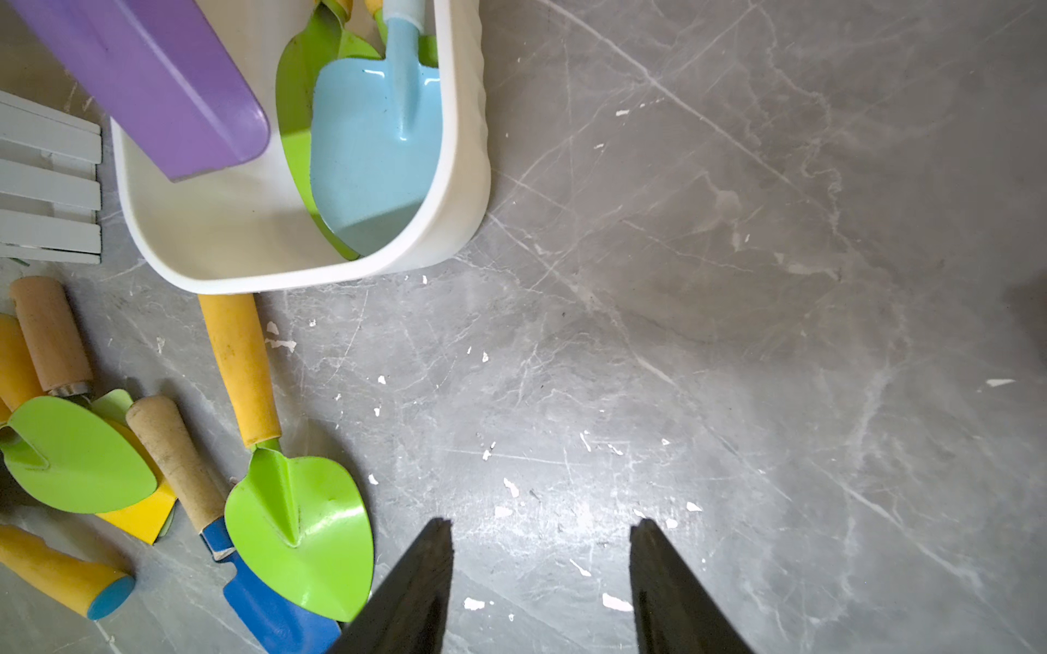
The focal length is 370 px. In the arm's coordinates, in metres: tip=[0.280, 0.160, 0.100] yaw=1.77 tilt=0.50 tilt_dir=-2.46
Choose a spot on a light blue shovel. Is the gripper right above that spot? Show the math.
Light blue shovel: pixel (376, 101)
Going straight down, the gripper lands at: (580, 431)
Error right in the image ≈ -0.097 m
Error up in the image ≈ 0.150 m
Image right, in the arm's axes = (cos(yaw), sin(yaw)) = (cos(1.77), sin(1.77)) = (-0.198, 0.980)
Image up, in the arm's axes = (-sin(yaw), cos(yaw)) = (-0.980, -0.198)
Move = error right * image right + error up * image up = -0.097 * (-0.198, 0.980) + 0.150 * (-0.980, -0.198) = (-0.128, -0.125) m
Target = tip + move = (0.280, 0.160) + (-0.128, -0.125) = (0.152, 0.035) m
Distance to move = sqrt((-0.128)^2 + (-0.125)^2) = 0.179 m
Lined up (within 0.02 m)? 0.179 >= 0.02, so no
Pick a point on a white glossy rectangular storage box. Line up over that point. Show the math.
White glossy rectangular storage box: pixel (223, 230)
Going straight down, the gripper lands at: (580, 431)
Error right in the image ≈ -0.180 m
Error up in the image ≈ 0.093 m
Image right, in the arm's axes = (cos(yaw), sin(yaw)) = (cos(1.77), sin(1.77)) = (-0.198, 0.980)
Image up, in the arm's axes = (-sin(yaw), cos(yaw)) = (-0.980, -0.198)
Move = error right * image right + error up * image up = -0.180 * (-0.198, 0.980) + 0.093 * (-0.980, -0.198) = (-0.056, -0.195) m
Target = tip + move = (0.280, 0.160) + (-0.056, -0.195) = (0.224, -0.035) m
Distance to move = sqrt((-0.056)^2 + (-0.195)^2) = 0.203 m
Lined up before moving (within 0.02 m)? 0.203 >= 0.02, so no
